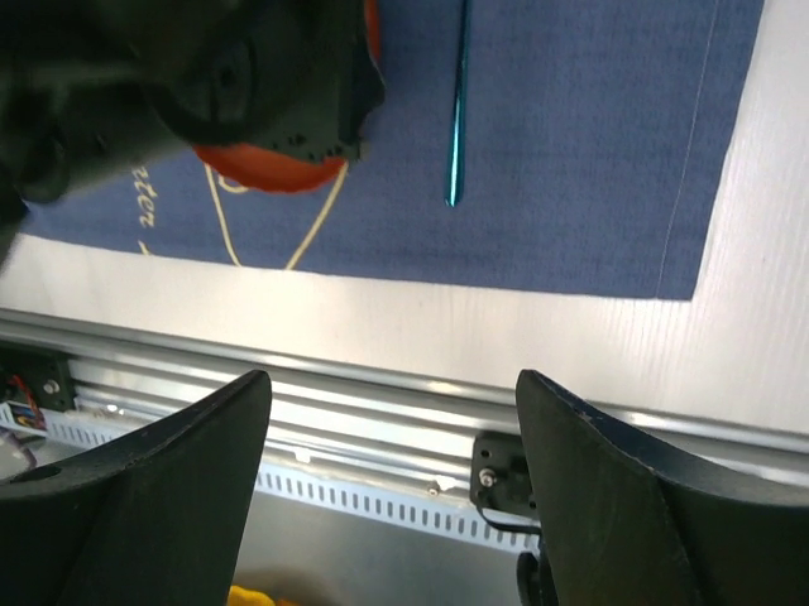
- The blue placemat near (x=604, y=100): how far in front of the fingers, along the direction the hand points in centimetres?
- About 18.2cm
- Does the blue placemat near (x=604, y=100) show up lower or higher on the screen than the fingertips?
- Higher
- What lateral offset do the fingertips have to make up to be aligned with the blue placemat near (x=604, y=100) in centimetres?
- Right 11.5cm
